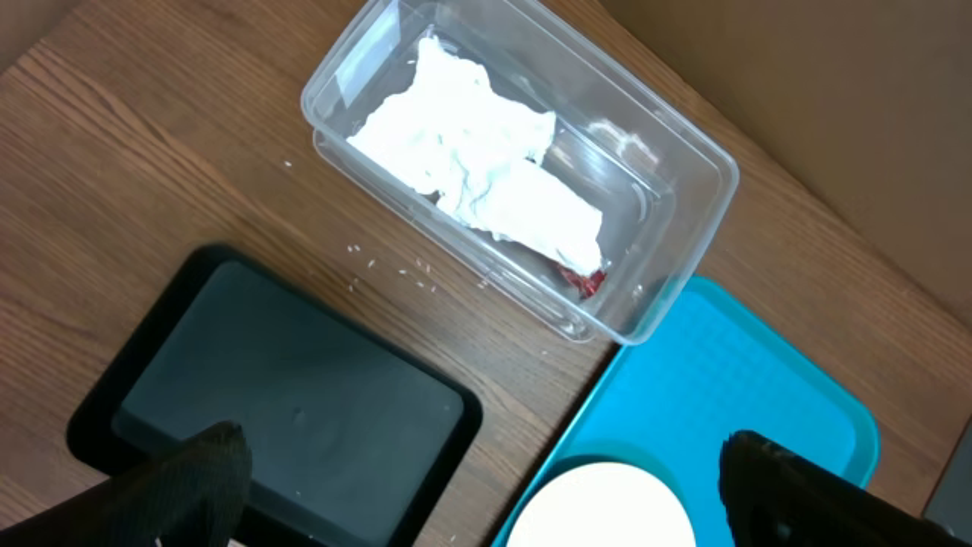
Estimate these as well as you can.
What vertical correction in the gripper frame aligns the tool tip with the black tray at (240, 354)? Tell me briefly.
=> Shift 0.170 metres down.
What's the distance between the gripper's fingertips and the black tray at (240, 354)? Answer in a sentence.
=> Distance from the claw tips to the black tray at (240, 354) is estimated at 0.382 metres.
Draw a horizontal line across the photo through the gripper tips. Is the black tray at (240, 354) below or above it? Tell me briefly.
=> In the photo, the black tray at (240, 354) is above the gripper tips.
